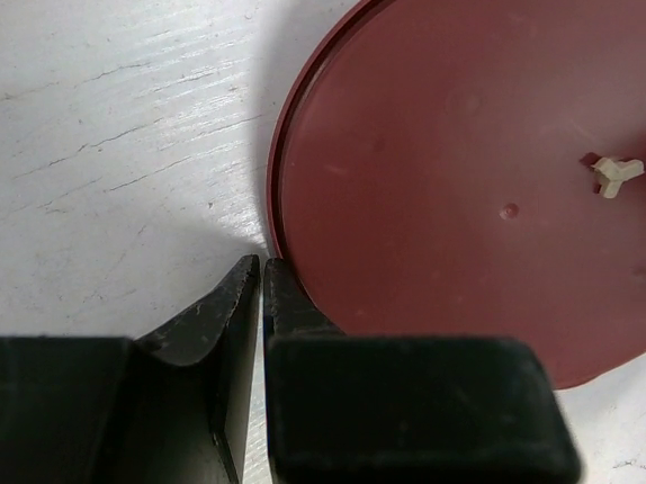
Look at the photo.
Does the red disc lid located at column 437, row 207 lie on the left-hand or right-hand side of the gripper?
right
